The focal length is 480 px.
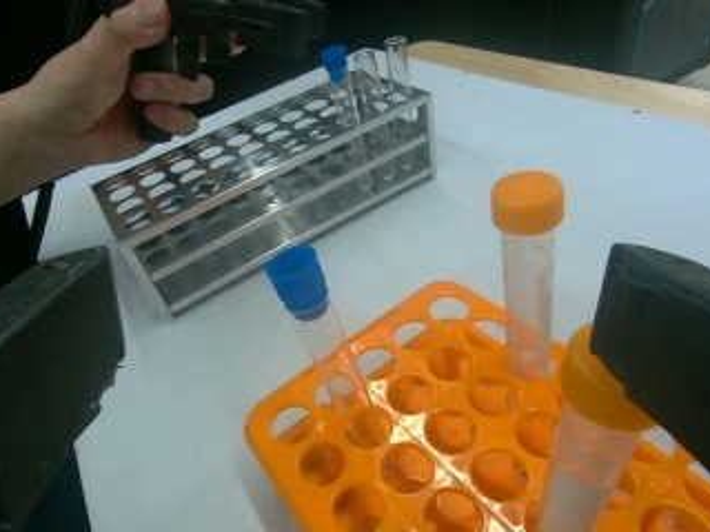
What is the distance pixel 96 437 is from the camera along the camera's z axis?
265mm

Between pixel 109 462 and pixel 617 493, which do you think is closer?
pixel 617 493

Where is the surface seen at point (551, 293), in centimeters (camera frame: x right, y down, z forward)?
(6.8, 1.0, 17.2)

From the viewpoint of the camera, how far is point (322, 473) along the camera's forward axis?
0.601 ft

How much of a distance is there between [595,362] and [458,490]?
0.088 meters

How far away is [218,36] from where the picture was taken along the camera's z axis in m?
0.264

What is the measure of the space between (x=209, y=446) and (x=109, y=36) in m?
0.232

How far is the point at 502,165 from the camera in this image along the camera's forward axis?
402 mm

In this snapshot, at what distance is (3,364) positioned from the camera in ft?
0.184

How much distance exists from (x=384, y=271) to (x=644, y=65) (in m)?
1.658

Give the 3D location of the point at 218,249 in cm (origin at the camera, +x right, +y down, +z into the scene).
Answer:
(-9.7, -1.2, 33.7)

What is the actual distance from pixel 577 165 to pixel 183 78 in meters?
0.297

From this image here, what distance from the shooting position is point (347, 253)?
349 mm

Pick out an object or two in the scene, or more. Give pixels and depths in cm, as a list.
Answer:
- orange-capped tube (526,253): 15.6 cm
- orange rack (407,466): 18.0 cm
- blue-capped tube (305,300): 14.3 cm

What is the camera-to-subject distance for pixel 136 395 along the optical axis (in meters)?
0.283

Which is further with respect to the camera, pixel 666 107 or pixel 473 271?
pixel 666 107

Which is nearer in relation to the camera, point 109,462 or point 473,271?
point 109,462

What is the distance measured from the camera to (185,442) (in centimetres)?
25.2
